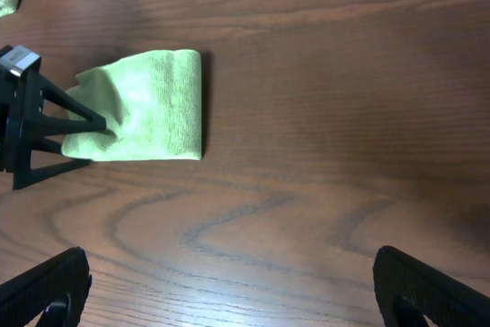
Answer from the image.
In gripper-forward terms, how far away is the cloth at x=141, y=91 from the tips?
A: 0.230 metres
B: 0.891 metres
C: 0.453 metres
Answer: A
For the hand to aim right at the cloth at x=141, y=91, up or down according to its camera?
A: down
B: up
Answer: B
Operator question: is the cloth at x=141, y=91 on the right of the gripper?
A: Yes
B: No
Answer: B
